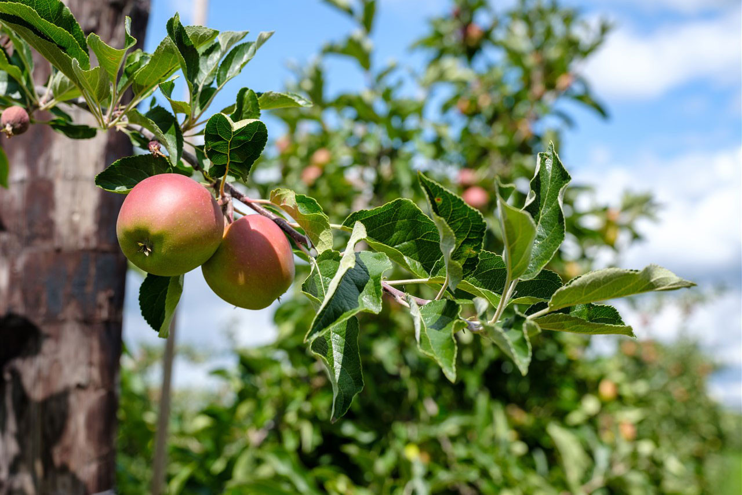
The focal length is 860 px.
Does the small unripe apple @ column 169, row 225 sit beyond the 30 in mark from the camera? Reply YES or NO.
NO

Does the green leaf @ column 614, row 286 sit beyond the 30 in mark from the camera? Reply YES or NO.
NO

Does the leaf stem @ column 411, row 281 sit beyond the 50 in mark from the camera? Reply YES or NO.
NO

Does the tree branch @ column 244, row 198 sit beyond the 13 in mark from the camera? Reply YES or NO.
YES

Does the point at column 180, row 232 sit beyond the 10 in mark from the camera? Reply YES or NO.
YES

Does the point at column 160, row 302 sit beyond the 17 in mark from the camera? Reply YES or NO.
YES

